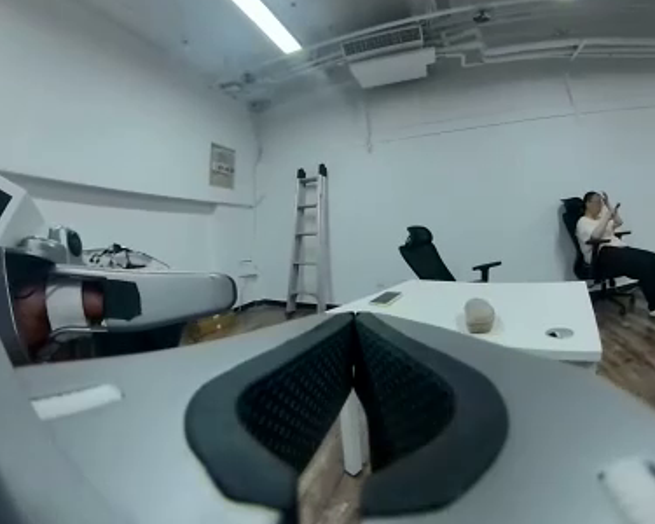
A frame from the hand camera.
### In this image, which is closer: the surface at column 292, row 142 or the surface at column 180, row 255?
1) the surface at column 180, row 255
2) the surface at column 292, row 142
1

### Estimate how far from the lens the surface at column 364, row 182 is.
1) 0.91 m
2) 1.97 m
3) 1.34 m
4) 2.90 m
4

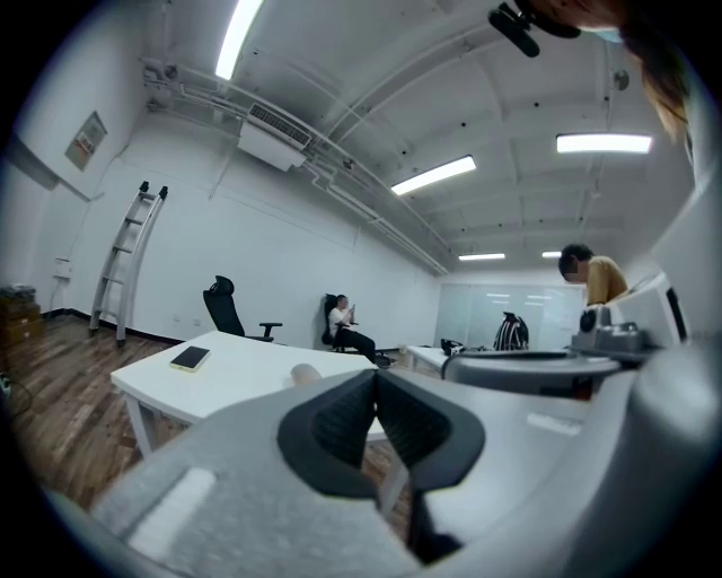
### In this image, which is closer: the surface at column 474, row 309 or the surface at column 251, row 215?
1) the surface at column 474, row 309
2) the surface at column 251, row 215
2

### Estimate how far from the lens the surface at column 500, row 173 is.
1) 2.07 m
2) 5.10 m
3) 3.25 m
1

